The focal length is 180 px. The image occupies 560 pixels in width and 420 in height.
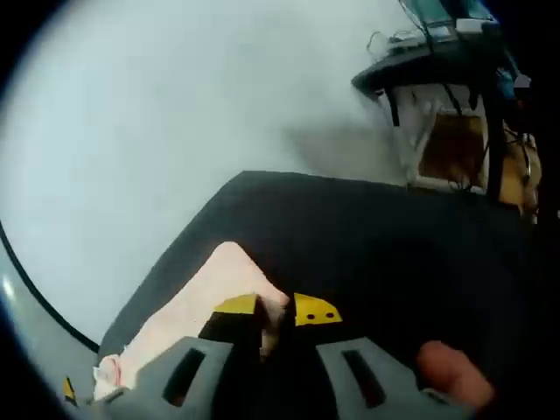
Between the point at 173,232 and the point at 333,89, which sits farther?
the point at 333,89

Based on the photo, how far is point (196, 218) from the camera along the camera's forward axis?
19.82 inches

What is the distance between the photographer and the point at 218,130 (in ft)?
1.69

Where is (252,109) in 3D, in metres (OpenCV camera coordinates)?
(-0.089, -0.326, 0.537)

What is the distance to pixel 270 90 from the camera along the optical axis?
0.54 metres

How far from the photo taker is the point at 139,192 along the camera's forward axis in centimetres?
45.2

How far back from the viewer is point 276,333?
0.09 m

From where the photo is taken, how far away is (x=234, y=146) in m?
0.55

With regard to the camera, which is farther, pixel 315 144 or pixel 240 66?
pixel 315 144

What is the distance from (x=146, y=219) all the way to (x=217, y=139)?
0.34 metres

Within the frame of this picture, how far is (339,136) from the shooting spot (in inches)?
27.82

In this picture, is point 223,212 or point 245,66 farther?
point 245,66

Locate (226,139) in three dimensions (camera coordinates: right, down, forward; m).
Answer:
(-0.168, -0.220, 0.534)

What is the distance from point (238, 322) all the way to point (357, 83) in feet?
3.04

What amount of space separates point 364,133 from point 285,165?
0.45 meters

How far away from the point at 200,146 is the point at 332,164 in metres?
0.51

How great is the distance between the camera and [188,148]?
491 mm
